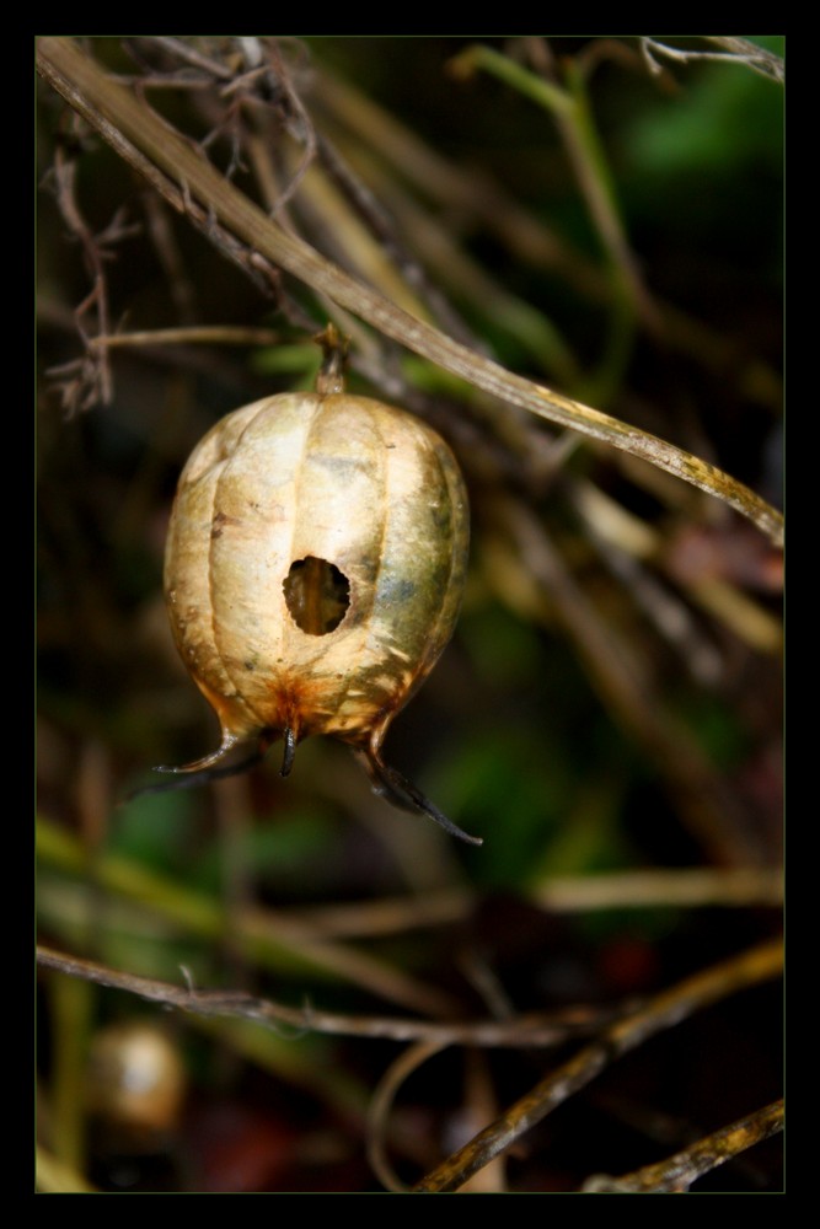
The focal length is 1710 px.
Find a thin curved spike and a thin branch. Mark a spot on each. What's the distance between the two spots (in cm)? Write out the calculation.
Thin curved spike: pixel (196, 776), depth ≈ 9.8 cm
Thin branch: pixel (332, 283), depth ≈ 9.6 cm
Gap in the image plane ≈ 2.9 cm
Depth gap = 9.8 - 9.6 = 0.2 cm
Distance = sqrt(gap in the image plane^2 + depth gap^2) = sqrt(2.9^2 + 0.2^2) = 2.9 cm
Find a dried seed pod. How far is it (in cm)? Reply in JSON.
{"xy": [316, 569], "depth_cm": 9.8}
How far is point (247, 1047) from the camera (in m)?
0.145
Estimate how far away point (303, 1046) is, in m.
0.145
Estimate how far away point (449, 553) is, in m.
0.093
